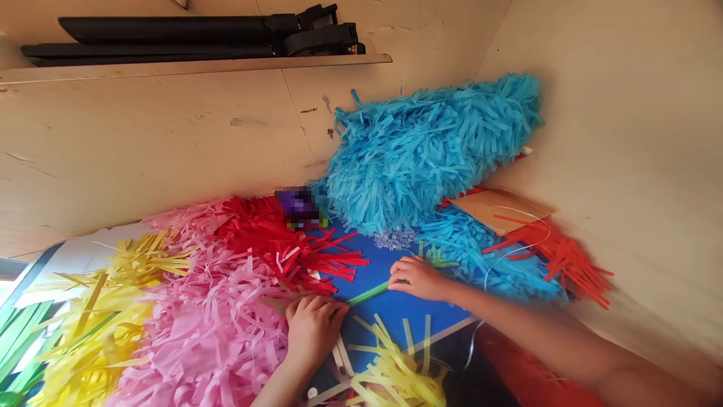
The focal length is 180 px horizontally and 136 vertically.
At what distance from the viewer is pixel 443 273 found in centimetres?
40.0

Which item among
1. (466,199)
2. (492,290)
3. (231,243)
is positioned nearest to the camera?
(492,290)

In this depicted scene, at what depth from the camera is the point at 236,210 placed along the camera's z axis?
497mm

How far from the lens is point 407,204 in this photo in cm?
46.7

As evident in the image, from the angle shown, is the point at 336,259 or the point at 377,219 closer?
the point at 336,259

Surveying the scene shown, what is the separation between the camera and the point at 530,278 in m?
0.381

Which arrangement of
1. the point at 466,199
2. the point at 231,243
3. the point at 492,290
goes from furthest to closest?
the point at 466,199, the point at 231,243, the point at 492,290

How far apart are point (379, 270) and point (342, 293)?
98mm

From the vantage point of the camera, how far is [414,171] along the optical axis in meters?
0.413

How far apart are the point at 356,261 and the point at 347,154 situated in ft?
1.186

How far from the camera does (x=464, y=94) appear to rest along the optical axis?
0.357 m

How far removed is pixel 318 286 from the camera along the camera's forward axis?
1.238 feet

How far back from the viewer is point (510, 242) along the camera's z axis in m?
0.447

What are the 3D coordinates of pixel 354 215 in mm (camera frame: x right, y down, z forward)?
(-32, 45, 488)

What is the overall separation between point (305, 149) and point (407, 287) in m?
0.515

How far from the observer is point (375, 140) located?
42.6 centimetres

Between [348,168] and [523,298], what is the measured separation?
0.533 meters

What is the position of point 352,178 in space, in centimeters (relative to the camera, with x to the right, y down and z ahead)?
(-3.4, -8.6, 46.0)

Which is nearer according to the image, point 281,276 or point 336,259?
point 281,276

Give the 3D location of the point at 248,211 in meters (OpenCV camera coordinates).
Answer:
(-0.340, 0.030, 0.515)

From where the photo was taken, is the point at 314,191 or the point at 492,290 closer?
the point at 492,290

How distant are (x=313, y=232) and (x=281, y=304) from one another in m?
0.217

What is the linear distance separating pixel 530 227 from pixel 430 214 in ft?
0.822
